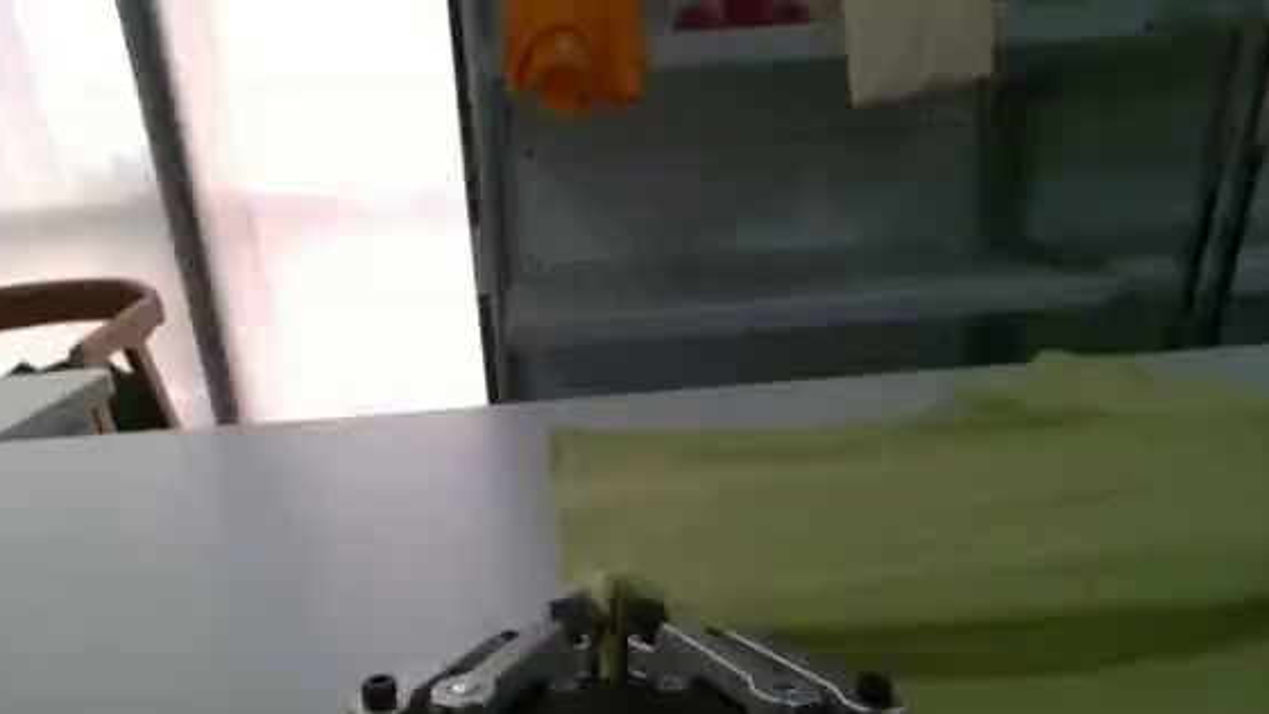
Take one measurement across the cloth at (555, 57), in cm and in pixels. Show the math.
Real span ≈ 18.2 cm
Opposite edges: (504, 57), (644, 57)
Span in pixels = 644 - 504 = 140 px
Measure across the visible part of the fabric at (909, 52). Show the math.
Real span ≈ 19.6 cm
Opposite edges: (848, 52), (993, 52)
Span in pixels = 993 - 848 = 145 px
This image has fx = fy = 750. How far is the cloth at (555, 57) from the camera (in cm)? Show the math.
Depth = focal length * real span / span in pixels = 750 * 18.2 / 140 = 97.5 cm
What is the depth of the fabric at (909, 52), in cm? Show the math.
Depth = focal length * real span / span in pixels = 750 * 19.6 / 145 = 101.4 cm
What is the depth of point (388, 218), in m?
1.608
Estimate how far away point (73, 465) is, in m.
0.507
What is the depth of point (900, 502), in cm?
38.0
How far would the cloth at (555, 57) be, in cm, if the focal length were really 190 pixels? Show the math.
Depth = focal length * real span / span in pixels = 190 * 18.2 / 140 = 24.7 cm
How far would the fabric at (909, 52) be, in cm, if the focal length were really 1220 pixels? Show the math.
Depth = focal length * real span / span in pixels = 1220 * 19.6 / 145 = 164.9 cm
